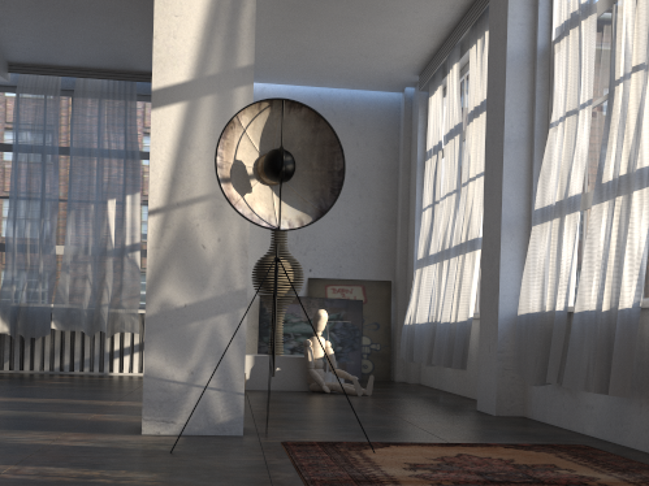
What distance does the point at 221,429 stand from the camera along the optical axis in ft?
22.5

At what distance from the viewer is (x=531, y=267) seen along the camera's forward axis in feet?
28.1

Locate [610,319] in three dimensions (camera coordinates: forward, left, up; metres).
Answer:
(6.50, -1.64, -0.43)

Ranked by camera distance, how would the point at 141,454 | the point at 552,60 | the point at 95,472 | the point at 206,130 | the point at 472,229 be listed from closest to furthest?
the point at 95,472 → the point at 141,454 → the point at 206,130 → the point at 552,60 → the point at 472,229

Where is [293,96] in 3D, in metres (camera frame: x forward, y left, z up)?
(16.08, 0.41, 1.98)

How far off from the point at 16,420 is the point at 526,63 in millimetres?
4763

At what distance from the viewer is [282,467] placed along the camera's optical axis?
529 centimetres

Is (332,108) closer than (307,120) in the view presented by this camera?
No

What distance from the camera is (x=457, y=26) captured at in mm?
12505

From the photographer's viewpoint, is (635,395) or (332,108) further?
(332,108)

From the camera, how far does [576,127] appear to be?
8.09 m

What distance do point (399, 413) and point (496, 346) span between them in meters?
0.95

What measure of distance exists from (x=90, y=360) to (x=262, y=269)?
373 cm

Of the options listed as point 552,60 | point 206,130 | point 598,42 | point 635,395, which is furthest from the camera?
point 552,60

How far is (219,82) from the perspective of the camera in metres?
7.02

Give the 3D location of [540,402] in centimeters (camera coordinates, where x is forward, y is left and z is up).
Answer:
(863, -164, -121)

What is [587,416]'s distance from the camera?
24.5 ft

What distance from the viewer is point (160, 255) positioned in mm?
6911

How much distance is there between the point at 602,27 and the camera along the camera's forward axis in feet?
26.1

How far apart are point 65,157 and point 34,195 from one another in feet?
2.13

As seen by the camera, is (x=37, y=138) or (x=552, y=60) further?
(x=37, y=138)

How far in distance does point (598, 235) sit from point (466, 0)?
5.13 metres

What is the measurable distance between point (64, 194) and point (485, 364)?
795 centimetres
